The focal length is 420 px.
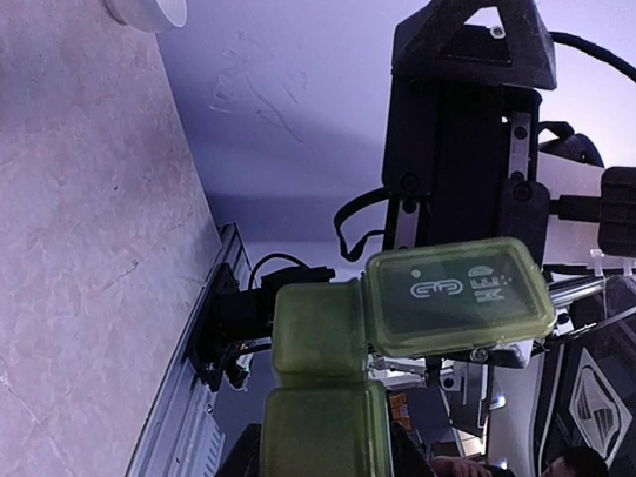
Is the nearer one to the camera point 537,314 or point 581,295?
point 537,314

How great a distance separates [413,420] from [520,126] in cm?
399.4

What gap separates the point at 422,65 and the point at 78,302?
0.866ft

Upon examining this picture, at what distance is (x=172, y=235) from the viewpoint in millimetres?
445

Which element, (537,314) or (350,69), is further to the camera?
(350,69)

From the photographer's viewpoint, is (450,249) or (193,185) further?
(193,185)

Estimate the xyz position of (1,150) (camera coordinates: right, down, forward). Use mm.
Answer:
(-199, -54, 204)

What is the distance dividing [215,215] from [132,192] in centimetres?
31.2

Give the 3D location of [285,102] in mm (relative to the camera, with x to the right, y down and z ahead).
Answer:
(-50, -206, 607)

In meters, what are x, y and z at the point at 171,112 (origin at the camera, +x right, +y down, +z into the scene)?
(-0.192, -0.164, 0.503)

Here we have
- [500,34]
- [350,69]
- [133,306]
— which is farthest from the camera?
[350,69]

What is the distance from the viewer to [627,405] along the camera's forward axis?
8.628 feet

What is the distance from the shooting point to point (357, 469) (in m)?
0.067

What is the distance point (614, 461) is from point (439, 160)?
415.9 centimetres

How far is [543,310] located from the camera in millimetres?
78

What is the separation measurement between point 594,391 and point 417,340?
4277mm

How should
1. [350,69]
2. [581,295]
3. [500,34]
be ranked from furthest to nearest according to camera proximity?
1. [581,295]
2. [350,69]
3. [500,34]

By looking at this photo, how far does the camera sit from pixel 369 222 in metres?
0.684

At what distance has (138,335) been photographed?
33.0 cm

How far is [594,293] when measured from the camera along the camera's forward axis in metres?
0.730

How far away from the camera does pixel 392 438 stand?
0.081 meters

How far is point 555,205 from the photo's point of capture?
0.153 m

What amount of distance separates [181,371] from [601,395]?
159.82 inches
